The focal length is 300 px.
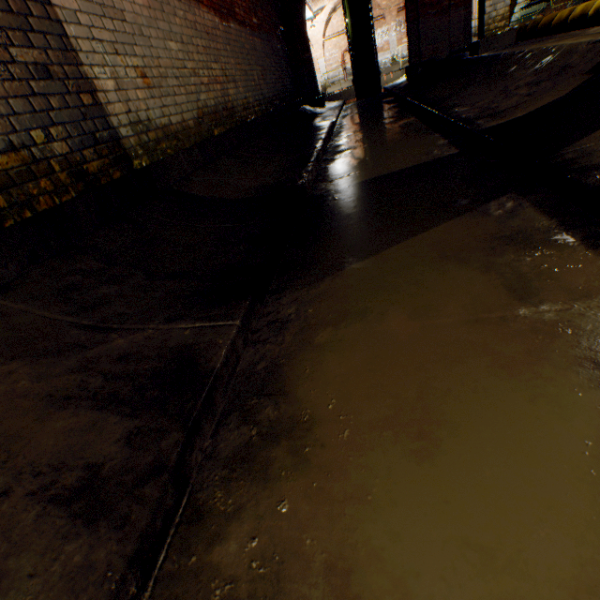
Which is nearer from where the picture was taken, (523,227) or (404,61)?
(523,227)

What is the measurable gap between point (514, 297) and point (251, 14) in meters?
8.83

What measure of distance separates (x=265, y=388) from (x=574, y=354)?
1.01m

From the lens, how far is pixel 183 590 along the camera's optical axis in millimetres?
717

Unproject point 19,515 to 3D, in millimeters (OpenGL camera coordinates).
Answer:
(-782, -599, -835)

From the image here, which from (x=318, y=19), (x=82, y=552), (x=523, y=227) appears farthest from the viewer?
(x=318, y=19)

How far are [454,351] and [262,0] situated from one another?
34.0 ft

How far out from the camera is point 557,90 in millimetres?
2797

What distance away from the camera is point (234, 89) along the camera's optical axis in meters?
5.42

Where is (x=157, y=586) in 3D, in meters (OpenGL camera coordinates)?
(-0.35, -0.70, -0.74)

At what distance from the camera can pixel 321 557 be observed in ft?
2.27

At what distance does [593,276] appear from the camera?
1146 mm

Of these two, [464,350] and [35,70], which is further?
[35,70]

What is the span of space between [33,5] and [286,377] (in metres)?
3.18

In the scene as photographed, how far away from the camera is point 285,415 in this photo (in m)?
1.03

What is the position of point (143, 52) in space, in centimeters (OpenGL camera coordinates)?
(-167, 265, -320)

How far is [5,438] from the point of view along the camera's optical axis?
1045 mm

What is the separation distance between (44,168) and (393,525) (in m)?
2.80

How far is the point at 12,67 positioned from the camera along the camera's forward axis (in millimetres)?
1958

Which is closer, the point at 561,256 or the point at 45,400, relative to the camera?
the point at 45,400

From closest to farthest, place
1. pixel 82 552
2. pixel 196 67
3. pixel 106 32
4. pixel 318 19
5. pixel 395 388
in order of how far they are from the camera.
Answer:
pixel 82 552 < pixel 395 388 < pixel 106 32 < pixel 196 67 < pixel 318 19

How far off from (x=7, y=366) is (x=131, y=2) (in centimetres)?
387

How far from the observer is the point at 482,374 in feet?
3.11
